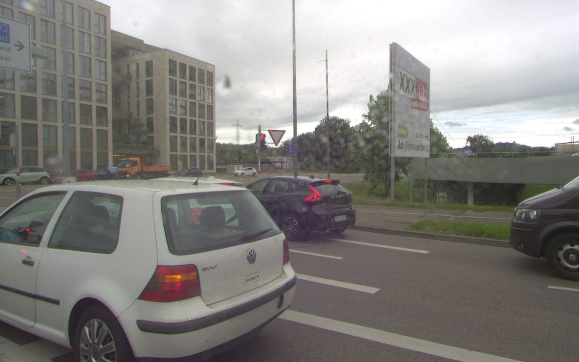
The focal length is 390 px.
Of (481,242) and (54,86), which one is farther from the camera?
(54,86)

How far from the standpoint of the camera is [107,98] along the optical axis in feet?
206

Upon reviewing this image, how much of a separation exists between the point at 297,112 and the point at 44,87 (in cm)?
4990

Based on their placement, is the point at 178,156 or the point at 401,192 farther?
the point at 178,156

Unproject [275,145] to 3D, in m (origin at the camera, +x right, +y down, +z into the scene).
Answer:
(-0.64, -1.57, 17.75)

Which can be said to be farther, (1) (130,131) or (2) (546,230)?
(1) (130,131)

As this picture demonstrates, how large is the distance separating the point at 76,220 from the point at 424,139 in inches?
672

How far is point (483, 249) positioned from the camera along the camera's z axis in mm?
8000

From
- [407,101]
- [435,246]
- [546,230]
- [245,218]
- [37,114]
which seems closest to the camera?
[245,218]

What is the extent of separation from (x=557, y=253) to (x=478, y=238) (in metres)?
3.00

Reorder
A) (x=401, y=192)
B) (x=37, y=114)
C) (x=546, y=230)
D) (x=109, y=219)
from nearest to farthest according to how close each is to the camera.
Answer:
1. (x=109, y=219)
2. (x=546, y=230)
3. (x=401, y=192)
4. (x=37, y=114)

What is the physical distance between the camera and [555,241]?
6.01m

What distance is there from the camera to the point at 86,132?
59.7 meters

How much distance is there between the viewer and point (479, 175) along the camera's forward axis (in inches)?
834

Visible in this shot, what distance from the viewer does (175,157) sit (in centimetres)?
7592

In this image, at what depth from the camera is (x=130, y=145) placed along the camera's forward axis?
6963cm

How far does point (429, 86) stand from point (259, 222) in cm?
1745

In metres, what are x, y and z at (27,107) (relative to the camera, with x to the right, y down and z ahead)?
(-35.28, -9.51, 52.33)

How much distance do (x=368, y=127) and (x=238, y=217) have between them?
30182mm

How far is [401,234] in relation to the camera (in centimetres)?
967

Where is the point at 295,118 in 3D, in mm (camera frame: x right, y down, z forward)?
(303, -2999, 19434)

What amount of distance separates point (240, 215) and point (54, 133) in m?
62.2

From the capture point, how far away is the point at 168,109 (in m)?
73.8
